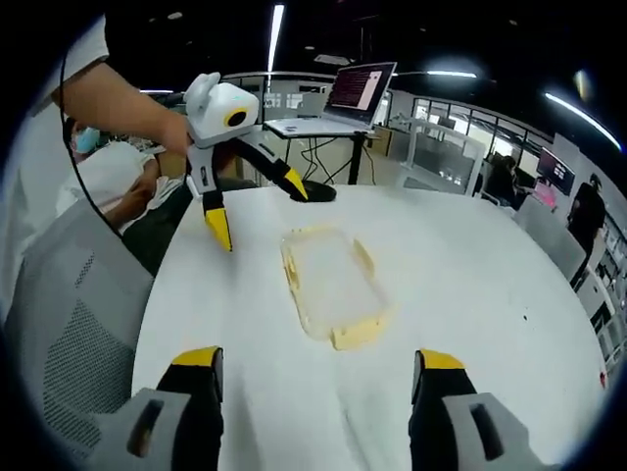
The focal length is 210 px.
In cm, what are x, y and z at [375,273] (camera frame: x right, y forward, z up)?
(8.8, 28.8, -3.3)

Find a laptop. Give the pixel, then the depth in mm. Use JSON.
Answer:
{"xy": [362, 88], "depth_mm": 489}

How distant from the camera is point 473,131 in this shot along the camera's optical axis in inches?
130.85

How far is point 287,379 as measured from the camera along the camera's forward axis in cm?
16.7

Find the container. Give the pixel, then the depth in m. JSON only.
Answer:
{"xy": [331, 280], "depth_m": 0.272}

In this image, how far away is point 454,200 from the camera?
0.598 m

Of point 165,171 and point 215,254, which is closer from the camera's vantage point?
point 215,254

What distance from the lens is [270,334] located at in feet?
0.668

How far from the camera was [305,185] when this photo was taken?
439 mm

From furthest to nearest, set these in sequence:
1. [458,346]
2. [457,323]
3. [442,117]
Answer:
[442,117] → [457,323] → [458,346]

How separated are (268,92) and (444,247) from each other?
230.60 inches

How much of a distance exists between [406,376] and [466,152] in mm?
1140

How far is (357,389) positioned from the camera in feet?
0.532

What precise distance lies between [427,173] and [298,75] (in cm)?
515.3

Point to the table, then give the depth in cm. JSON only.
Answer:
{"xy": [470, 285], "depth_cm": 28.0}

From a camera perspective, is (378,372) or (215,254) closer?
(378,372)

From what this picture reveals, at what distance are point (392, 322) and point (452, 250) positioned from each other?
242 millimetres

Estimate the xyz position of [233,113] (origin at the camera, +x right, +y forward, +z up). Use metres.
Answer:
(-0.087, 0.171, 0.146)

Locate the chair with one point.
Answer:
(69, 334)

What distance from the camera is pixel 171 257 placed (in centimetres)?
27.4

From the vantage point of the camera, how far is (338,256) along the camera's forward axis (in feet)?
1.017
